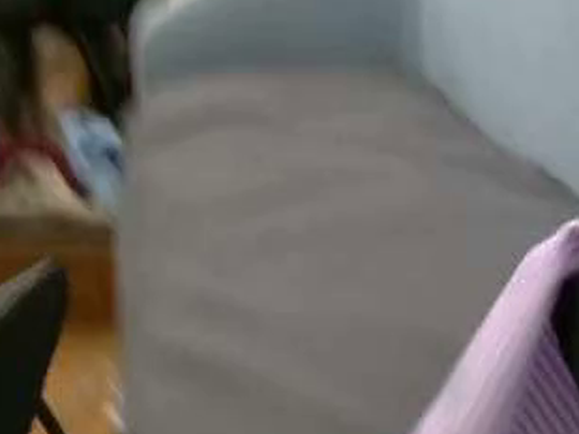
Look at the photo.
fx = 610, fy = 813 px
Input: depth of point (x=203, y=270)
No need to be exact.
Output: 25 in
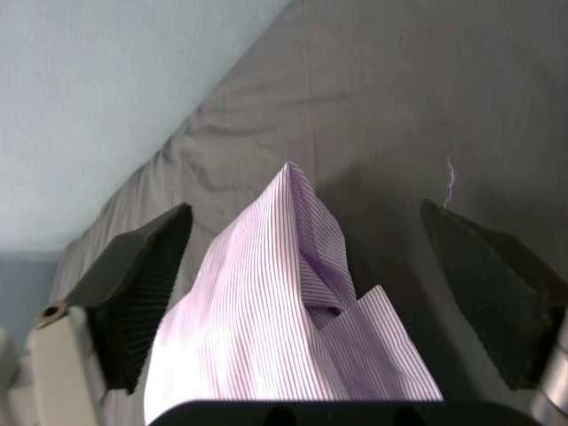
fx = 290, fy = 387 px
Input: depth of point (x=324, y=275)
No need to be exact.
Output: 9 in
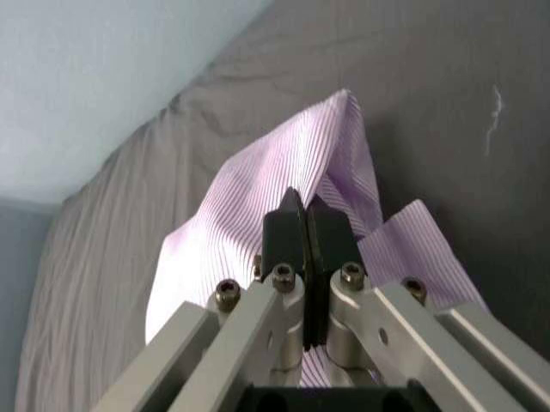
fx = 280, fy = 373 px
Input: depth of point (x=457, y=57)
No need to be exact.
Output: 9 in
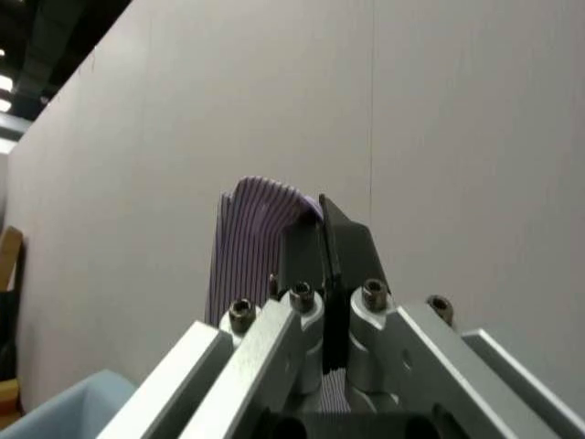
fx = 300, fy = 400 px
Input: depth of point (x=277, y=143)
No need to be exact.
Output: 28 in
